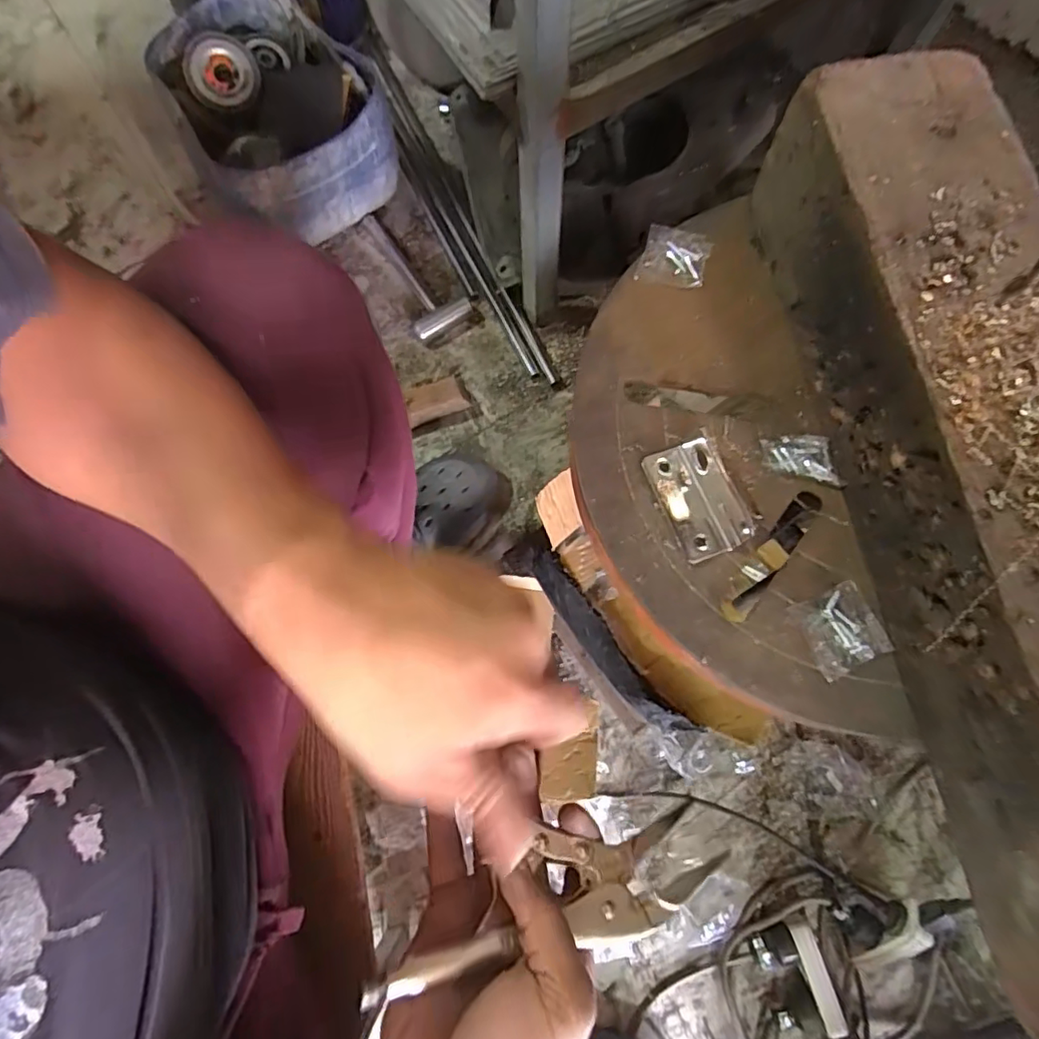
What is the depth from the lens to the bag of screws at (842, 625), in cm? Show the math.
Edge pixels: (828, 590), (864, 665)
Actual span parallel to the image plane ≈ 3.9 cm
Span in the image = sqrt((864 - 828)^2 + (665 - 590)^2) = 83 px
Focal length ≈ 590 px
Depth = focal length * actual span / span in the image = 590 * 3.9 / 83 = 27.7 cm
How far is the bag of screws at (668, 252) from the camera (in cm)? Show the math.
Edge pixels: (636, 261), (703, 279)
Actual span parallel to the image plane ≈ 4.0 cm
Span in the image = sqrt((703 - 636)^2 + (279 - 261)^2) = 69 px
Depth = focal length * actual span / span in the image = 590 * 4.0 / 69 = 34.2 cm
